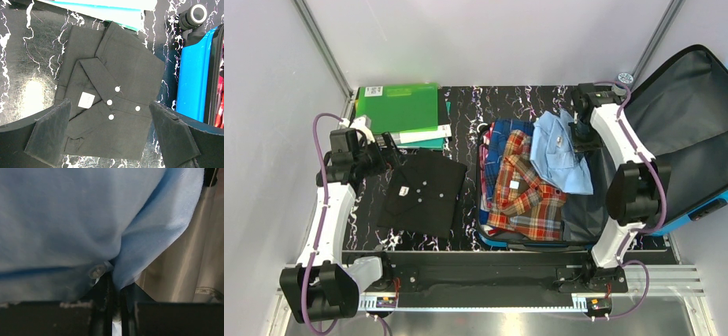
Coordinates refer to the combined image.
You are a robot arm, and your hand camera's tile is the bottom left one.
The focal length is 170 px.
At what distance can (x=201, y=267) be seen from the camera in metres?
0.215

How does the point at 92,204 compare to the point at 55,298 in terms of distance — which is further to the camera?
the point at 55,298

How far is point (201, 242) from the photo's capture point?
16.9 centimetres

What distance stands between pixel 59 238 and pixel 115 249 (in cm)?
3.1

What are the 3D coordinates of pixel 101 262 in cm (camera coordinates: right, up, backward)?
(-0.6, -0.6, -10.3)

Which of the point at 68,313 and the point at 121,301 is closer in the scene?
the point at 68,313

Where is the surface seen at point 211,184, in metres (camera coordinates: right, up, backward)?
(0.077, 0.052, -0.127)

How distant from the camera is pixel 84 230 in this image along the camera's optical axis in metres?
0.090

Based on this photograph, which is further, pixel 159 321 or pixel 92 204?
pixel 92 204

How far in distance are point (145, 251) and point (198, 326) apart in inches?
2.70

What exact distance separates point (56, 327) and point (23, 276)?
0.263 feet

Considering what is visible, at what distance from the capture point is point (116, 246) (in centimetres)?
9.8

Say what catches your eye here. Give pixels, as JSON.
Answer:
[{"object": "soft light-blue shirt", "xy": [65, 206]}]

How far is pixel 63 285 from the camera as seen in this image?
0.348 ft

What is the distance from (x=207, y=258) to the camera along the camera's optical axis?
0.677 feet

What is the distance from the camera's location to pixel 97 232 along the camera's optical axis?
91 mm

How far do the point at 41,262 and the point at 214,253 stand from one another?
19.0 cm

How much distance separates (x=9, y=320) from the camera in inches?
1.30
